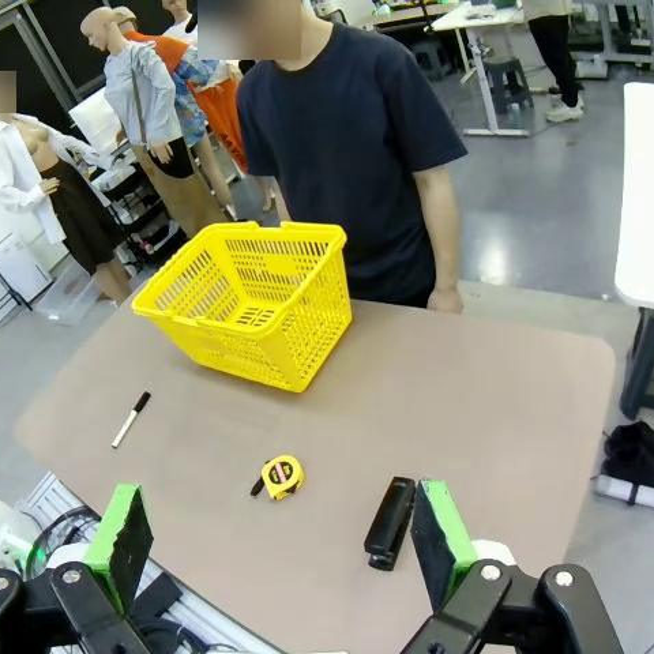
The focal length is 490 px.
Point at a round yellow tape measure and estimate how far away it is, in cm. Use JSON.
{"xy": [281, 477], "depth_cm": 70.4}
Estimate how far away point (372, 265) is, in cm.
103.2
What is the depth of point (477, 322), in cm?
78.5
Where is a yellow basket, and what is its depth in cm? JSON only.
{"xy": [251, 299], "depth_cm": 106.0}
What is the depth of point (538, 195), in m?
2.462
